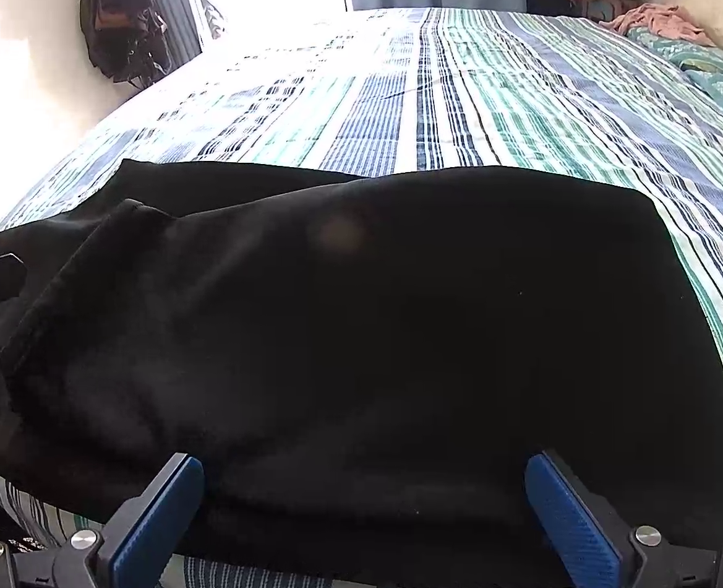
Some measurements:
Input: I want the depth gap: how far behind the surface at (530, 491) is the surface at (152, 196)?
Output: 0.13 meters behind.
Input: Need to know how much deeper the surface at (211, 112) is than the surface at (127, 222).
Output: It's 0.29 meters deeper.
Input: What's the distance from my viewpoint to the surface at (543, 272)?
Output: Approximately 0.14 meters.
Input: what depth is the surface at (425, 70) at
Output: It's about 0.47 meters away.
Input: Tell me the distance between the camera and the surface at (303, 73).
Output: The surface at (303, 73) sits about 0.54 meters away.
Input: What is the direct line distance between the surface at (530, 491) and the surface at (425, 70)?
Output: They're about 0.53 meters apart.
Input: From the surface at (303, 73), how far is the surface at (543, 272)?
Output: Close to 0.55 meters.
